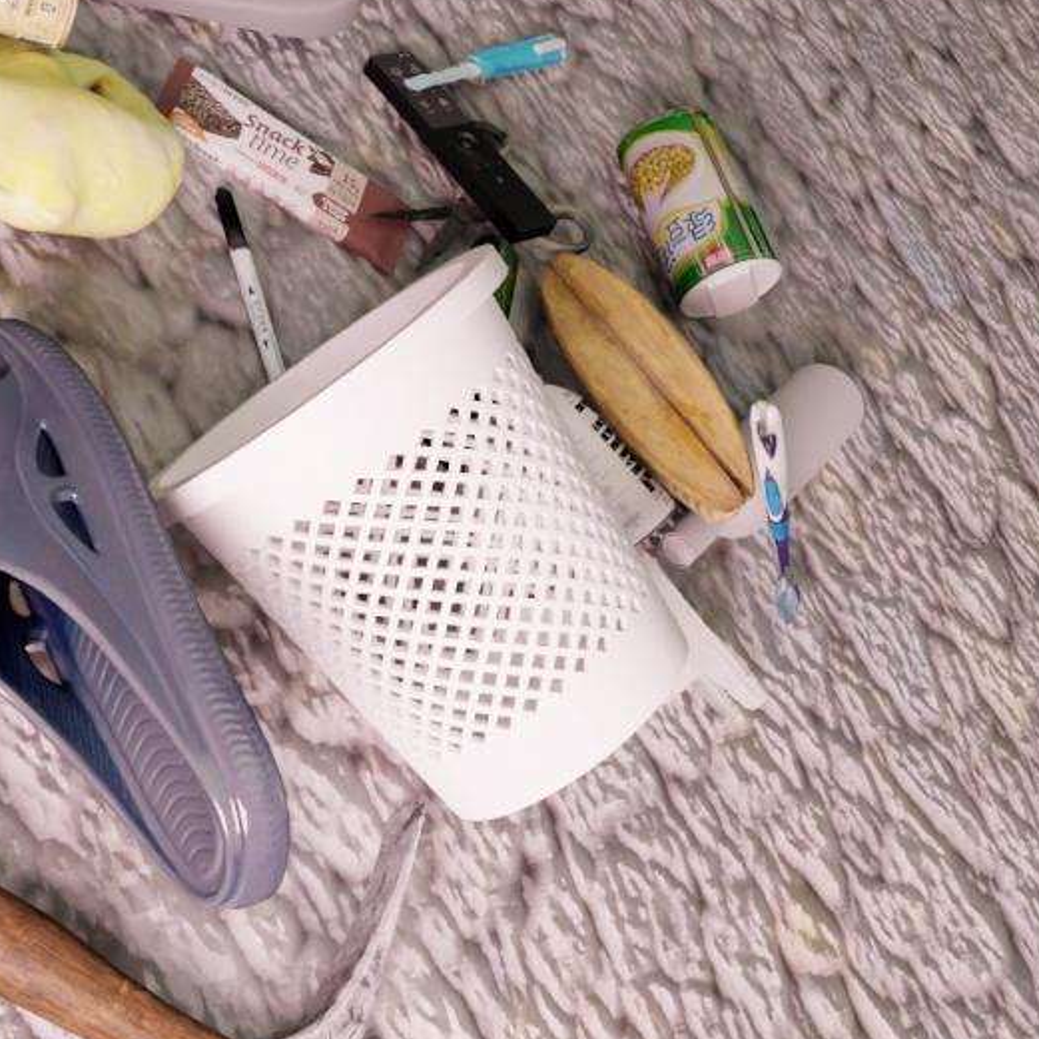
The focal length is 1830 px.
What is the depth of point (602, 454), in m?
0.980
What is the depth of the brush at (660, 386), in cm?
102.0
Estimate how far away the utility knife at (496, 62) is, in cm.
113.3
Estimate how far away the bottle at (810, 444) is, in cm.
106.6
